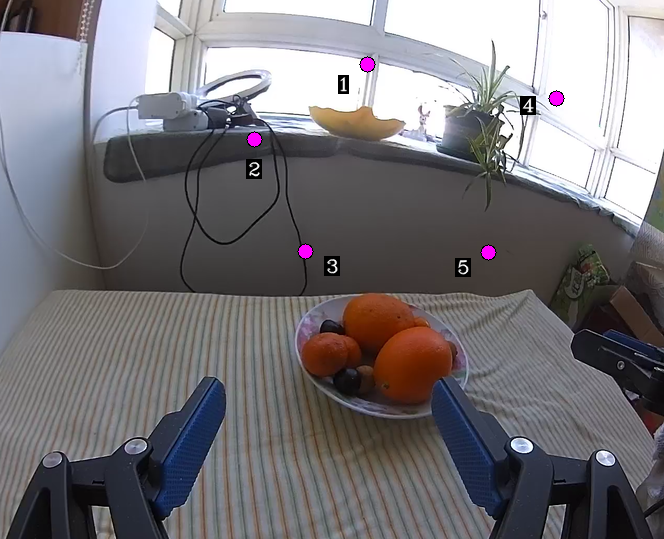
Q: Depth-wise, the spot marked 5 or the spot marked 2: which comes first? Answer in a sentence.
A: When the spot marked 5 and the spot marked 2 are compared by distance to the camera, the closer is the spot marked 2.
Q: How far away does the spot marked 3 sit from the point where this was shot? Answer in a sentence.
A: The photo places the spot marked 3 at a depth of 601 millimeters.
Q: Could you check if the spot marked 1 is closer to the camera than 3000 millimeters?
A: Yep
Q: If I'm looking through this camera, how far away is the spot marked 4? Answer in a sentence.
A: The depth of the spot marked 4 is 1231 millimeters.
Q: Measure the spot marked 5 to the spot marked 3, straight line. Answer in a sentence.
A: Between the spot marked 5 and the spot marked 3, the distance is 416 millimeters.
